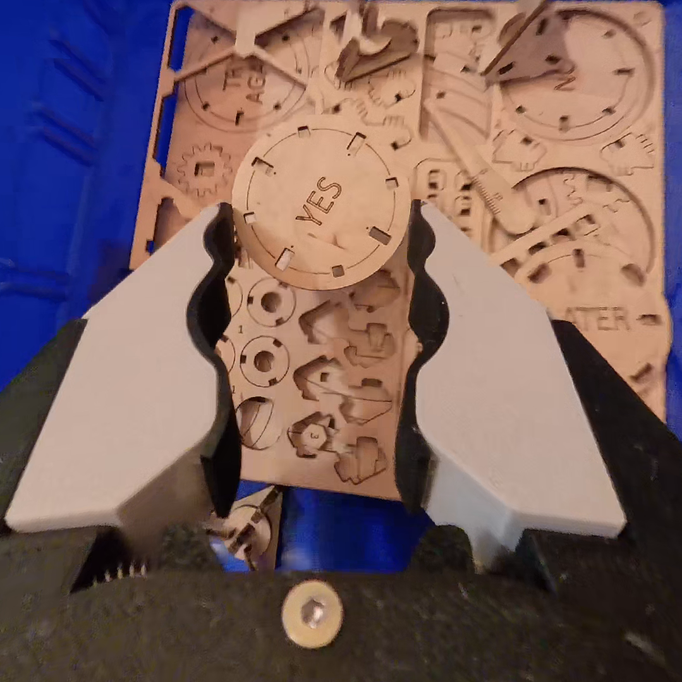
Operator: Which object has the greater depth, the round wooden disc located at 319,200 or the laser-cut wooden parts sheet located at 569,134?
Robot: laser-cut wooden parts sheet
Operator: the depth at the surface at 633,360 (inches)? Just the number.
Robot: 6.7
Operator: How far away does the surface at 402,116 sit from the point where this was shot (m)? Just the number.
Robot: 0.180
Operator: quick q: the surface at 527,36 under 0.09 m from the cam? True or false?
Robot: false
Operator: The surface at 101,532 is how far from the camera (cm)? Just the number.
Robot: 6.4
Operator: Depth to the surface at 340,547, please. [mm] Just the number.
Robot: 193
